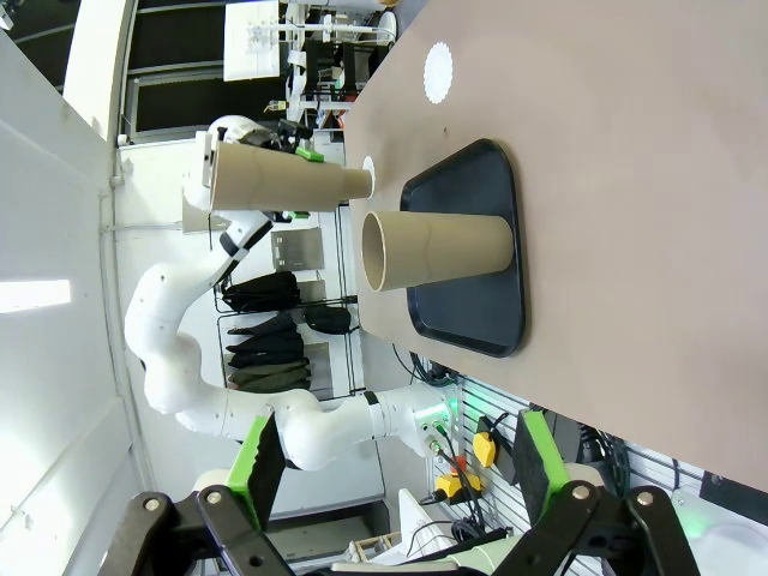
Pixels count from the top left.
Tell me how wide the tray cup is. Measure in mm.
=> The tray cup is approximately 74mm in width.
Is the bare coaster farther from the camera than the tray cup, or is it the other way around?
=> In this photo, of the bare coaster and the tray cup, the more distant one is the bare coaster.
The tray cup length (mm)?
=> The longest side of the tray cup is approximately 173mm.
